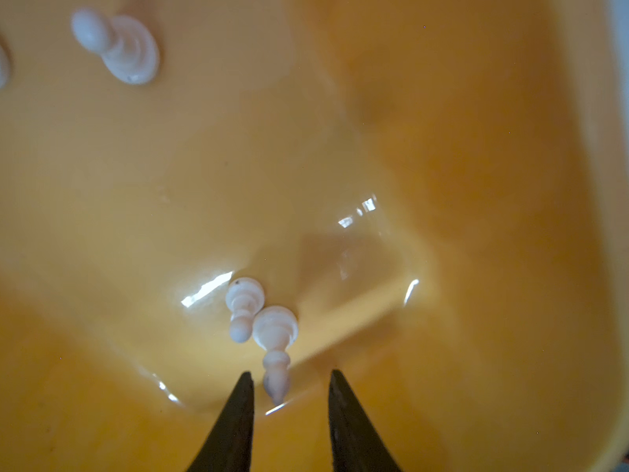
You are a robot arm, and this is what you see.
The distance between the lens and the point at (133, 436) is 0.10 metres.
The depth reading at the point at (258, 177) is 0.09 metres.
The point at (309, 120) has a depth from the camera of 0.09 metres.
